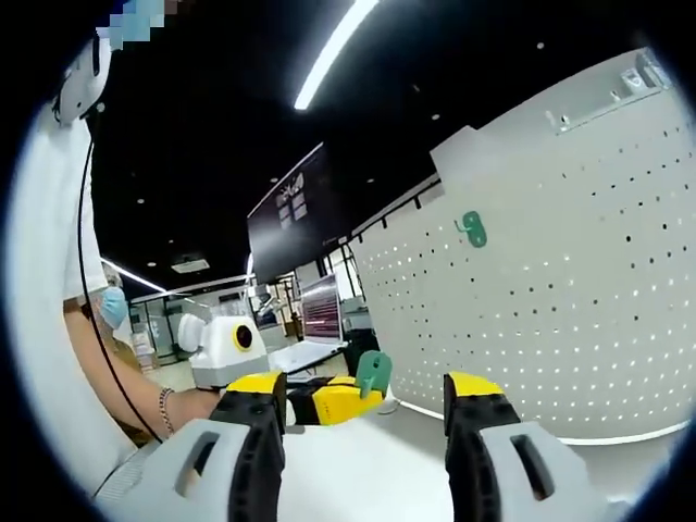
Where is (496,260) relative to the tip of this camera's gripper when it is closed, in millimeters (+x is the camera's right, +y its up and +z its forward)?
(147, 64, 110)

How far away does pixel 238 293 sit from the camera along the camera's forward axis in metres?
5.21

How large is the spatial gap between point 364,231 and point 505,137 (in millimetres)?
3409

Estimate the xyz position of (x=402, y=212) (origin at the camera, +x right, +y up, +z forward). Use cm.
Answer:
(76.5, 102.2, 413.0)

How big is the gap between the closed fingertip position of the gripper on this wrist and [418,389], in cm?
34.3

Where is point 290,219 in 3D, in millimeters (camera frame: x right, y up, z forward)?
(-257, 177, 797)

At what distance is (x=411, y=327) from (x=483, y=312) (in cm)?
14.9

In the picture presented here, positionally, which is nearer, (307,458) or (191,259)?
(307,458)

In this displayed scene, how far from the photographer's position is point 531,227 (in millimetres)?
193

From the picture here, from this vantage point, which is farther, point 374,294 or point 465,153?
point 465,153

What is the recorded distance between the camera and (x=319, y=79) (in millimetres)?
1278

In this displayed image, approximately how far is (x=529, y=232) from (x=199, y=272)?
6682 mm

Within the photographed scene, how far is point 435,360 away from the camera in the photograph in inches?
13.72

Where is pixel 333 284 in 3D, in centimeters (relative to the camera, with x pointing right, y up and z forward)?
(-9.8, -5.8, 79.5)

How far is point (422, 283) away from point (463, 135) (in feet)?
9.65

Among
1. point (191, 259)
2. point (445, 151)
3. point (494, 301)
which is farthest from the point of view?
point (191, 259)

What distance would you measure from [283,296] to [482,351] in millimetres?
4677

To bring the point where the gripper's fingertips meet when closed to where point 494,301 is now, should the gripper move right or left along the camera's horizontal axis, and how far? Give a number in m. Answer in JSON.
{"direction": "right", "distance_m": 0.152}

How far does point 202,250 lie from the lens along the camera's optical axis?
13.387 ft

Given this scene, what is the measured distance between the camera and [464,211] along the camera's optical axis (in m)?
0.26

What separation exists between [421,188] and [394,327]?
362.4cm

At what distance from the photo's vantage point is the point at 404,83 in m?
1.76

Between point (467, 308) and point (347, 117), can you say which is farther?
point (347, 117)

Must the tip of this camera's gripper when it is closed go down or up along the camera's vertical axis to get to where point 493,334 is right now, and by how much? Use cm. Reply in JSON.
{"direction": "down", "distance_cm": 3.0}

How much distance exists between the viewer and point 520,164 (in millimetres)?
1921

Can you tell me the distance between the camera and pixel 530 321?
207 millimetres

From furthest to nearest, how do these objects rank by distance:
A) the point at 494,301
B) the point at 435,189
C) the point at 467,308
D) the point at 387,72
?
the point at 435,189 → the point at 387,72 → the point at 467,308 → the point at 494,301
